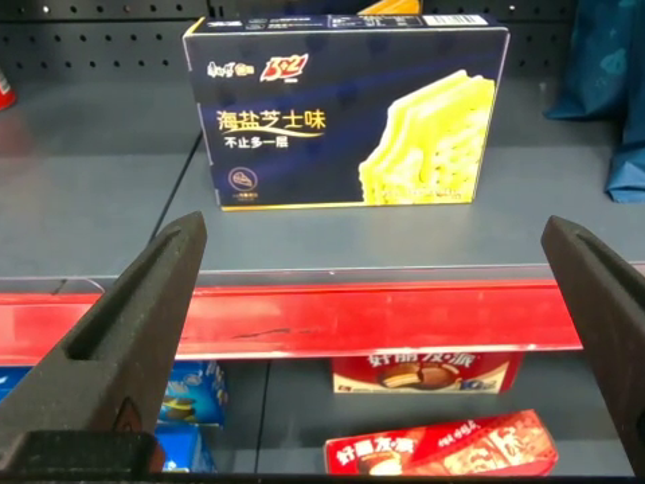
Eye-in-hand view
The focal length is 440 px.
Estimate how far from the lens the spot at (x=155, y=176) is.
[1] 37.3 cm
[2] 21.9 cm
1
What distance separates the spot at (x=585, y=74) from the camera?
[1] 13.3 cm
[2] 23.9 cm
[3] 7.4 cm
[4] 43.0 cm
4
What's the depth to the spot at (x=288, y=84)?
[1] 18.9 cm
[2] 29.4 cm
2
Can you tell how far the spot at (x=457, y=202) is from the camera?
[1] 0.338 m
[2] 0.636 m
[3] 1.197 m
1
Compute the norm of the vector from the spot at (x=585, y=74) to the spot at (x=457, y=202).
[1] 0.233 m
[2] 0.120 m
1
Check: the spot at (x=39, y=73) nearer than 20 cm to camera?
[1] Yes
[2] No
2
